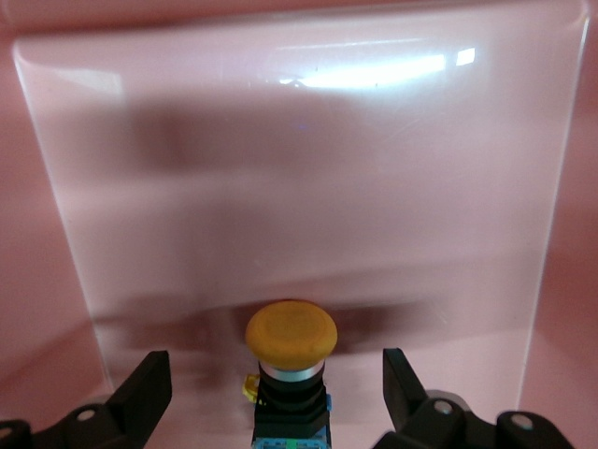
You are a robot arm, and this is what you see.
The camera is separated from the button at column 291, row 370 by 15 centimetres.
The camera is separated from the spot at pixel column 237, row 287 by 17 centimetres.
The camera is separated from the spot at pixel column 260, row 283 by 17 centimetres.
